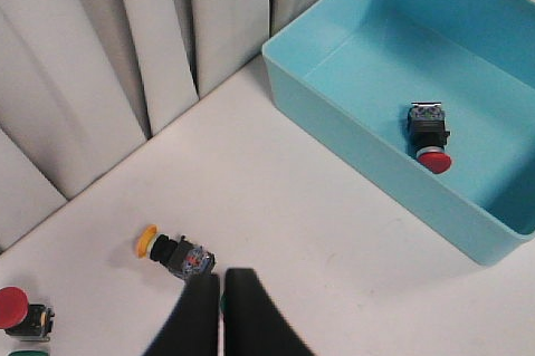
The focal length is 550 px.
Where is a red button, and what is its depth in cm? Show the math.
Position in the image: (8, 305)
Edges: (7, 287), (7, 327)
Apparent size = 327 - 287 = 40 px
Actual size ~ 3.6 cm
Depth = focal length * actual size / apparent size = 550 * 3.6 / 40 = 49.5 cm
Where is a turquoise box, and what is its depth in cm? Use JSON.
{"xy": [416, 29], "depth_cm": 69.9}
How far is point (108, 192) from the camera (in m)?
0.636
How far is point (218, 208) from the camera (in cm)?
61.3
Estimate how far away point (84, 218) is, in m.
0.623
